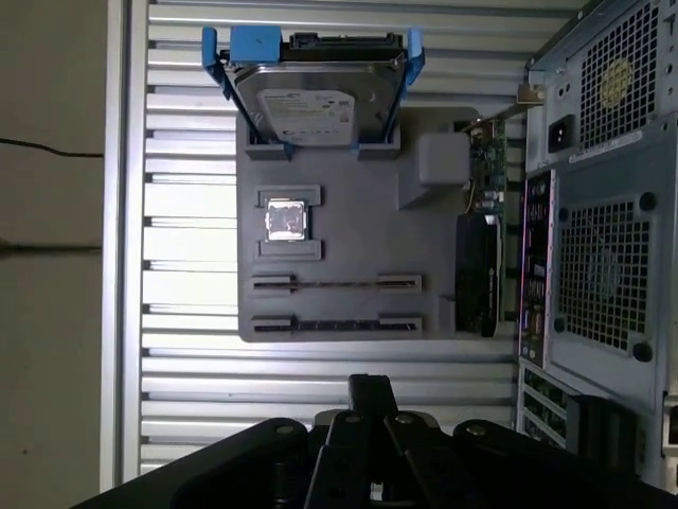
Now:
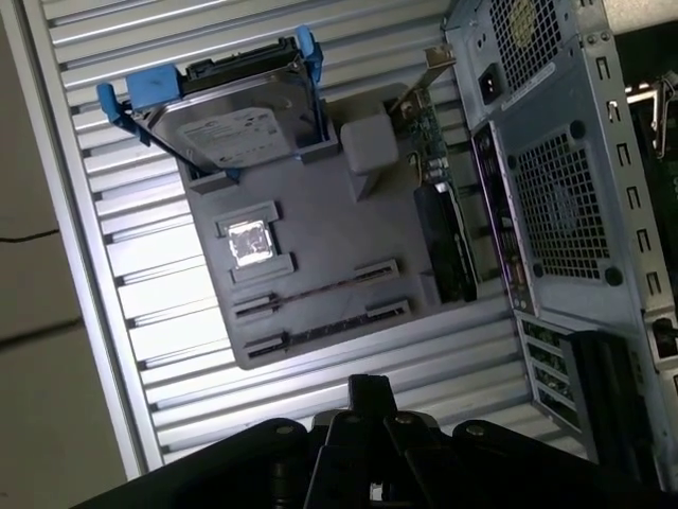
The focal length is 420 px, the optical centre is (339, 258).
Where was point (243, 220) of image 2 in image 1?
[285, 196]
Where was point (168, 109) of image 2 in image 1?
[261, 70]
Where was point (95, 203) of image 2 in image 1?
[146, 139]
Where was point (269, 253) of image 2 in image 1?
[301, 236]
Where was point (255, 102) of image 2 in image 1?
[343, 87]
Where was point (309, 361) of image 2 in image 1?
[311, 350]
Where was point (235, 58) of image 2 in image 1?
[340, 40]
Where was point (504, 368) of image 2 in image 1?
[493, 410]
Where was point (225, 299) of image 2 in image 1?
[245, 267]
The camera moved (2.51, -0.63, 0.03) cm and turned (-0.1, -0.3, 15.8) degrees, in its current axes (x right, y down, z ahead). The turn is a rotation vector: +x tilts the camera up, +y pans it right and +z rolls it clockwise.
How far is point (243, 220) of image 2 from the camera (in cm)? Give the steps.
Match in image 1: (285, 196)
Lens distortion: small
With the camera's turn undone = (285, 196) rotated by (0.1, 0.3, -15.8) degrees = (272, 212)
Parallax in x = 272 - 243 = 29 px
Pixels from centre = 272 - 339 = -67 px
Depth = (focal length · move right - pixels from centre · move ahead) / parallax = (420 · 2.51 - (-67) · 0.03) / 29 = (1054.2 - (-2.01)) / 29 = 1056.21 / 29 = 36.4 cm
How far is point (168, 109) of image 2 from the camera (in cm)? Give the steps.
Match in image 1: (261, 70)
Lens distortion: small
With the camera's turn undone = (261, 70) rotated by (0.1, 0.3, -15.8) degrees = (215, 97)
Parallax in x = 215 - 168 = 47 px
Pixels from centre = 215 - 339 = -124 px
Depth = (focal length · move right - pixels from centre · move ahead) / parallax = (420 · 2.51 - (-124) · 0.03) / 47 = (1054.2 - (-3.72)) / 47 = 1057.92 / 47 = 22.5 cm
